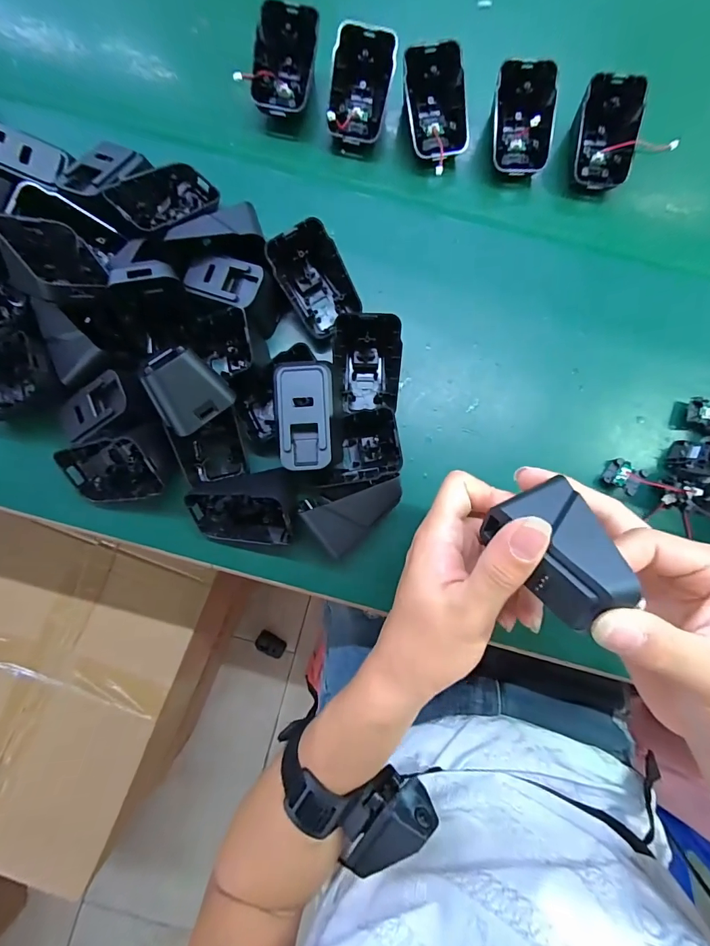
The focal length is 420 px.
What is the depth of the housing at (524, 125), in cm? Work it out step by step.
Opposite edges: (528, 60), (520, 178)
Physical size: about 8.9 cm
Size in pixels = sqrt((528 - 520)^2 + (178 - 60)^2) = 118 px
Depth = focal length * physical size / size in pixels = 420 * 8.9 / 118 = 31.7 cm
